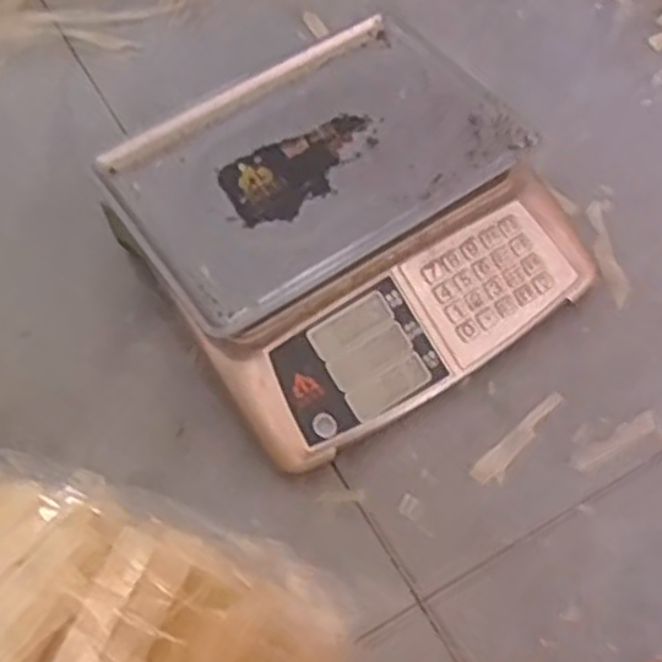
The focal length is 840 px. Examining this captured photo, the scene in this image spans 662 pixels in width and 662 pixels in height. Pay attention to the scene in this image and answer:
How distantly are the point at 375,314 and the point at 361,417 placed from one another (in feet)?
0.29

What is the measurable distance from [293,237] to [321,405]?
0.14 meters

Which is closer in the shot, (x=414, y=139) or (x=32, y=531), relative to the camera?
(x=32, y=531)

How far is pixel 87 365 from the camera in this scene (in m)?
0.79

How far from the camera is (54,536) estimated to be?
15.92 inches

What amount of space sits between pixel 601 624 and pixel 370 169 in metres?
0.42

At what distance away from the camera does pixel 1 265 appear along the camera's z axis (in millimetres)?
860

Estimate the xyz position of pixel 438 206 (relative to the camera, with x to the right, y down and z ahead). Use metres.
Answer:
(0.093, -0.107, 0.724)

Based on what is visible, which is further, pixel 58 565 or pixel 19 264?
pixel 19 264

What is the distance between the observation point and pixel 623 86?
36.38 inches

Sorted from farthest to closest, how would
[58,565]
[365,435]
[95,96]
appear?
[95,96] → [365,435] → [58,565]

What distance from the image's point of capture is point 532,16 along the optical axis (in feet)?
3.27

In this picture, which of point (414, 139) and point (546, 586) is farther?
point (414, 139)

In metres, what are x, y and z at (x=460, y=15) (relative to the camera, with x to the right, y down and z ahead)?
(0.156, -0.379, 1.020)

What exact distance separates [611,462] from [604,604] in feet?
0.39

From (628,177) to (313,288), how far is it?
0.37 m

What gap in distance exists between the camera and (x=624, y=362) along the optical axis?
73.3cm

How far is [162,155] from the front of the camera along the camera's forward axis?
78.6 centimetres

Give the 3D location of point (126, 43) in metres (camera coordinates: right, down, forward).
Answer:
(-0.242, -0.341, 1.028)

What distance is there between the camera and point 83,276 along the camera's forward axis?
0.83m

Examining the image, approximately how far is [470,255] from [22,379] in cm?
42.0

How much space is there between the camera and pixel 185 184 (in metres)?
0.76

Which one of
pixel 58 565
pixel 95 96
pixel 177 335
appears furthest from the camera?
pixel 95 96
